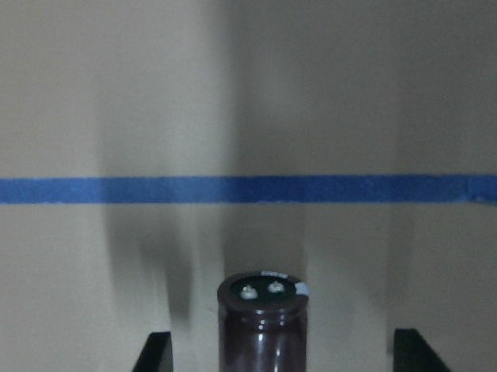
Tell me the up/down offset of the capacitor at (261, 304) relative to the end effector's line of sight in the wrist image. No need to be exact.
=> 2 cm up
